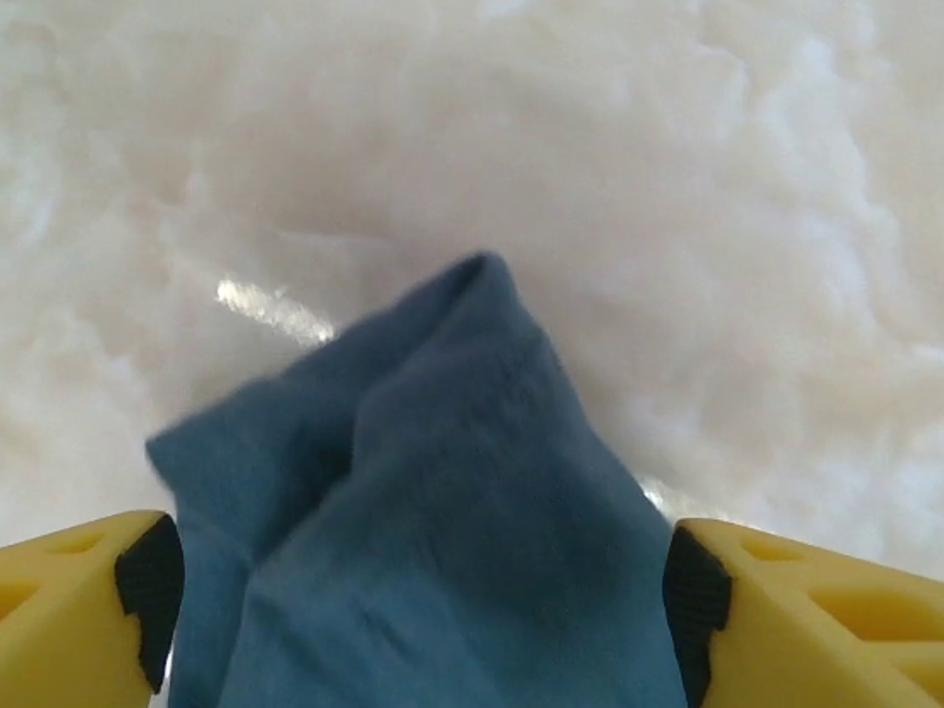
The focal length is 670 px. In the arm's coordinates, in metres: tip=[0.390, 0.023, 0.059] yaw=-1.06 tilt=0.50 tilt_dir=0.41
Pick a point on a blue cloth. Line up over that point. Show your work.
Blue cloth: at (415, 530)
Going straight down, the gripper lands at: (416, 516)
Gap right in the picture: about 0.000 m
Gap up in the picture: about -0.002 m
Picture right, in the arm's axes = (cos(yaw), sin(yaw)) = (cos(-1.06), sin(-1.06)) = (0.489, -0.872)
Picture up, in the arm's axes = (-sin(yaw), cos(yaw)) = (0.872, 0.489)
Move = gap right * picture right + gap up * picture up = 0.000 * (0.489, -0.872) + (-0.002) * (0.872, 0.489) = (-0.002, -0.001) m
Target = tip + move = (0.390, 0.023) + (-0.002, -0.001) = (0.388, 0.022) m
Length of the move = sqrt((-0.002)^2 + (-0.001)^2) = 0.002 m
Lined up before the move (within 0.02 m)? 0.002 < 0.02, so yes
